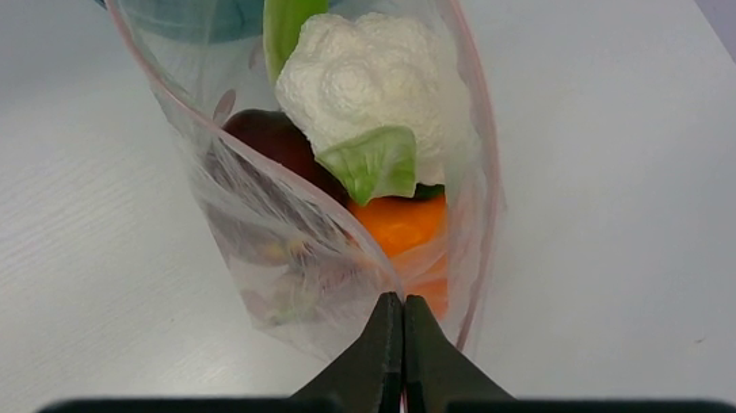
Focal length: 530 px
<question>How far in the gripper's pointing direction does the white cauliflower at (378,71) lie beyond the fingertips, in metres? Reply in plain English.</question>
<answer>Ignoring sideways offset, the white cauliflower at (378,71) is ahead of the fingertips along the gripper's pointing direction by 0.127 meters.</answer>
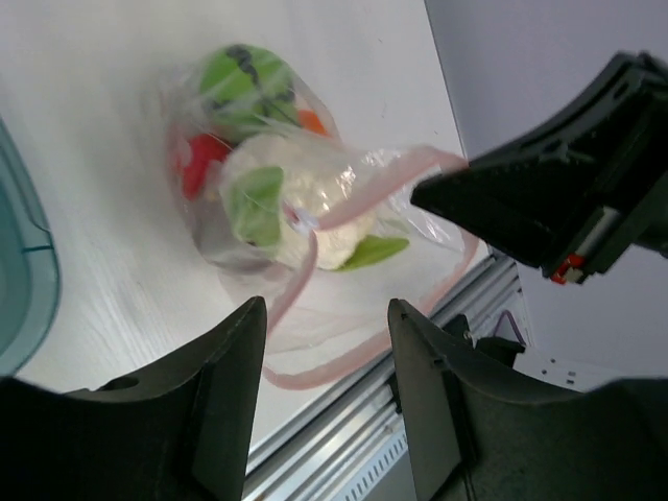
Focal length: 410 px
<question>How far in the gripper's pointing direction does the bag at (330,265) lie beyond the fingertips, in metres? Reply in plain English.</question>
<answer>Ignoring sideways offset, the bag at (330,265) is ahead of the fingertips along the gripper's pointing direction by 0.098 meters.</answer>
